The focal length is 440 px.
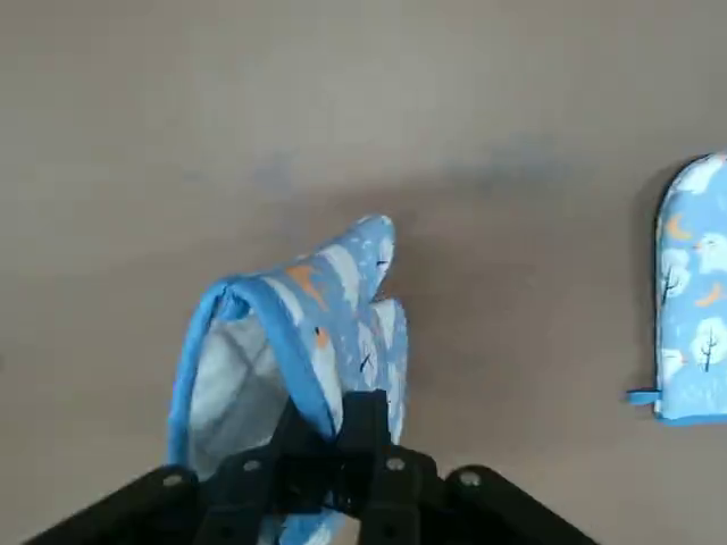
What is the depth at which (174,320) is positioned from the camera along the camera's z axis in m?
0.432

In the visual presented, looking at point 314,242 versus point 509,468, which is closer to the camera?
point 314,242

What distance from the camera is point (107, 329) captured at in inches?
17.20

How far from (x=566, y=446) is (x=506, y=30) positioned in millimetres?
409

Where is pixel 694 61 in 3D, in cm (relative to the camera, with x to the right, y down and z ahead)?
(26.8, -17.6, 35.7)

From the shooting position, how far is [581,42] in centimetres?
35.5

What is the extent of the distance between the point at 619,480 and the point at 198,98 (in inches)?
22.51

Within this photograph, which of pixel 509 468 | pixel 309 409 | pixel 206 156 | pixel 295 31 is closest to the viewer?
pixel 309 409

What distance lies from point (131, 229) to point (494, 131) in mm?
340

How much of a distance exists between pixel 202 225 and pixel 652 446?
1.676 ft

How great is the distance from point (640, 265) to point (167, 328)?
45.7 centimetres

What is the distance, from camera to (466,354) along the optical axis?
0.436m

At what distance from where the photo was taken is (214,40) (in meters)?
0.360

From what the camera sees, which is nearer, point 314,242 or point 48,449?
point 314,242

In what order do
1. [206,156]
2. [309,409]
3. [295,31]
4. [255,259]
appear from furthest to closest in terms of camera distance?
1. [255,259]
2. [206,156]
3. [295,31]
4. [309,409]

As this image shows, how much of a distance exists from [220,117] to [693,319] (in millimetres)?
463

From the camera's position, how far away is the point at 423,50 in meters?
0.359

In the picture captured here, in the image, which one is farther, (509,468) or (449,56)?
(509,468)

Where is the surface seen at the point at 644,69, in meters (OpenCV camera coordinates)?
(0.229, -0.171, 0.359)

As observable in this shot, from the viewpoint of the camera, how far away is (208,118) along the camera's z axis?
0.378 metres

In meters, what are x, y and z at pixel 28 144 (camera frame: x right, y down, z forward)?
(-0.300, -0.118, 0.387)

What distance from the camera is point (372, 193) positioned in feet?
1.288

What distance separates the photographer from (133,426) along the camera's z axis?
469mm
